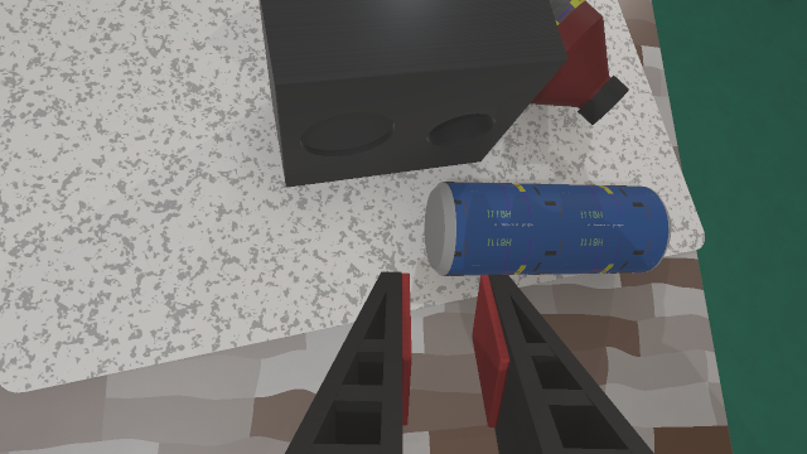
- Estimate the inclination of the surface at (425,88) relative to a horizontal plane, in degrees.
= 90
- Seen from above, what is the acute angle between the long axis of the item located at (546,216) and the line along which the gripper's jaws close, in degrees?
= 4
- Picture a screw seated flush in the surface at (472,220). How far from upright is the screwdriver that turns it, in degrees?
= 5
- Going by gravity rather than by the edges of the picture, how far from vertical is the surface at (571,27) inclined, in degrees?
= 77
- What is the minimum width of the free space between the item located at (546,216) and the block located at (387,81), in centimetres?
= 2.0
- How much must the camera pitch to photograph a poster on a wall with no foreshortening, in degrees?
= 71
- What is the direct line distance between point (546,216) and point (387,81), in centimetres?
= 11.6
